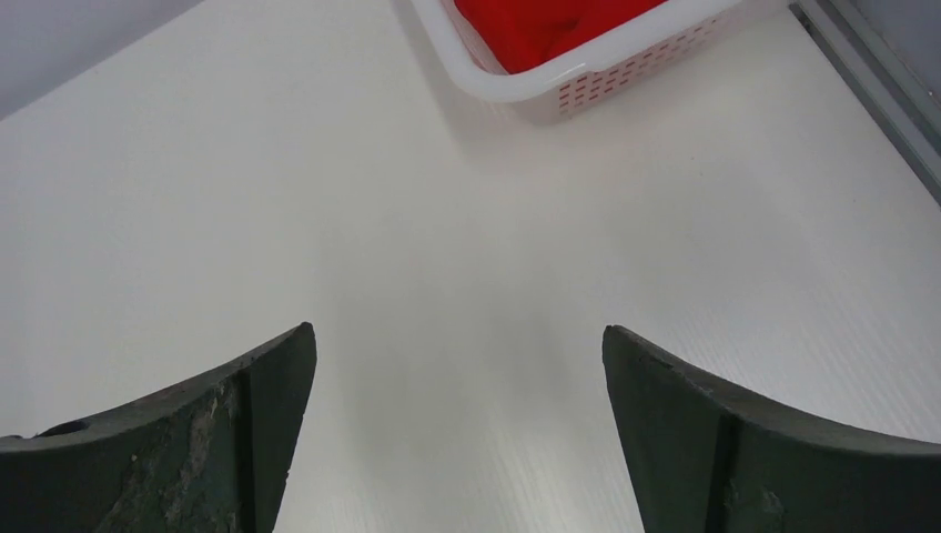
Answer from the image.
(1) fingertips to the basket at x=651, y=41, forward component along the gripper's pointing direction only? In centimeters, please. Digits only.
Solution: 15.6
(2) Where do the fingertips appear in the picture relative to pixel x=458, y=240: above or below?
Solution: below
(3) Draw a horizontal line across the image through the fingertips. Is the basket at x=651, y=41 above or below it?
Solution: above
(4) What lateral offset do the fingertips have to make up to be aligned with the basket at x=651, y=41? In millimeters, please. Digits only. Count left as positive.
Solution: -93
